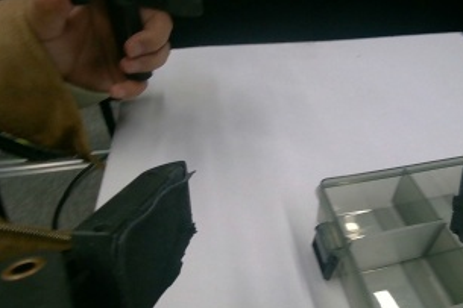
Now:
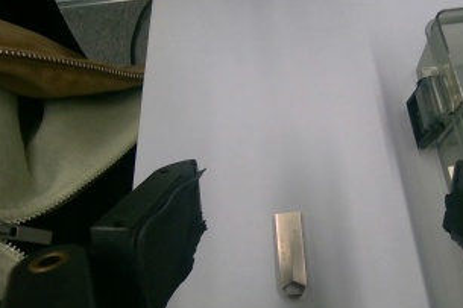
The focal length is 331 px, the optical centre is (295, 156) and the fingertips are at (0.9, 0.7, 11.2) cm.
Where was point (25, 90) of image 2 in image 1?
out of view
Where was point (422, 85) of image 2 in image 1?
[319, 230]
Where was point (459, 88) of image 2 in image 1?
[342, 230]
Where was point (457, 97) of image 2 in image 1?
[341, 236]
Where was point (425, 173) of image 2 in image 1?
[332, 301]
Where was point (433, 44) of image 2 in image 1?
[321, 201]
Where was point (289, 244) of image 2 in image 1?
out of view
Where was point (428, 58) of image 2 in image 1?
[320, 210]
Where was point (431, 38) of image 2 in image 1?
[320, 197]
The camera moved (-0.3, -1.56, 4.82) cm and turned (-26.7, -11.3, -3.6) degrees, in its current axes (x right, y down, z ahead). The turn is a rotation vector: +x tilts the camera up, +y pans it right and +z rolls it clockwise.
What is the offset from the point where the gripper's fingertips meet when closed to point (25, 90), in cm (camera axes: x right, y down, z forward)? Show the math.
In image 1: out of view, so can't triangulate
Estimated depth ≈ 22.5 cm
Right of the camera ≈ -18.6 cm
Down from the camera ≈ -4.5 cm
From the fingertips = (right, down, depth) − fingertips = (-18.6, -4.5, 22.5) − (0.9, 0.7, 11.2) = (-19.5, -5.2, 11.3) cm
Between the fingers? no
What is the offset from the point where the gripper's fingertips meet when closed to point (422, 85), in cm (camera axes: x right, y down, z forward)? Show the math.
In image 1: (319, 230)
Lens distortion: small
Corrected for the turn = (319, 230) rotated by (26.7, 11.3, 3.6) degrees = (388, 76)
Disparity in x = 388 − 422 = -34 px
Pixels from centre = 388 − 295 = 93 px
Depth = (focal length × move right − pixels from centre × move ahead) / disparity = (331 × (-0.3) − 93 × 4.82) / (-34) = (-99.3 − 448.26) / (-34) = -547.56 / (-34) = 16.1 cm
Right of the camera = (x − centre x) × depth / focal length = (422 − 295) × 16.1 / 331 = 6.2 cm
Down from the camera = (y − centre y) × depth / focal length = (85 − 156) × 16.1 / 331 = -3.5 cm
From the fingertips = (right, down, depth) − fingertips = (6.2, -3.5, 16.1) − (0.9, 0.7, 11.2) = (5.3, -4.2, 4.9) cm
Between the fingers? no
